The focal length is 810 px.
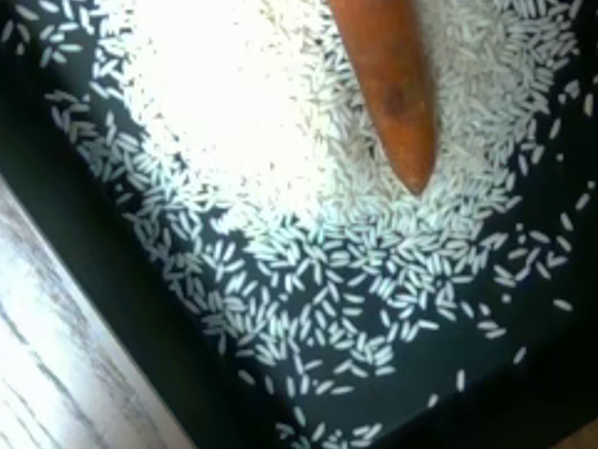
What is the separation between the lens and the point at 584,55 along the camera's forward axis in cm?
24.2

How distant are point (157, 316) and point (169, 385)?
0.023 meters

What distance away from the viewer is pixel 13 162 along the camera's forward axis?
0.228 meters

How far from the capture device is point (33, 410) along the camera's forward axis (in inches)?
10.26

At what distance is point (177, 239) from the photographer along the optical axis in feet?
0.817

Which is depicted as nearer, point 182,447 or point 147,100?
point 147,100

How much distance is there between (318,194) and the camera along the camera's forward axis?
247mm

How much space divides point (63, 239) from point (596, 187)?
0.532 ft

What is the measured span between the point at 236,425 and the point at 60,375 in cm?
5.8

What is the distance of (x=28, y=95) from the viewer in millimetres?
239

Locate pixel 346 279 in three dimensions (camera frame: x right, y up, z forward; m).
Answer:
(0.015, -0.017, 0.252)

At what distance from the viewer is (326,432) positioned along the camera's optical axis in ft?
0.857

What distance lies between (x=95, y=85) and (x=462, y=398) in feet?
0.493

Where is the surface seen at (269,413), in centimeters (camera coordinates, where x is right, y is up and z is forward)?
(-0.9, -6.0, 26.0)

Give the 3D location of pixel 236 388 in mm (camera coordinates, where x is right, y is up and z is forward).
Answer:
(-19, -52, 258)

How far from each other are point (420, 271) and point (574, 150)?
2.40 inches

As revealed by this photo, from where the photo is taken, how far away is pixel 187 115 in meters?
0.242

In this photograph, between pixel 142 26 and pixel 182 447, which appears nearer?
pixel 142 26

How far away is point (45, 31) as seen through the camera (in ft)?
0.776

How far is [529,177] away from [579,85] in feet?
0.104
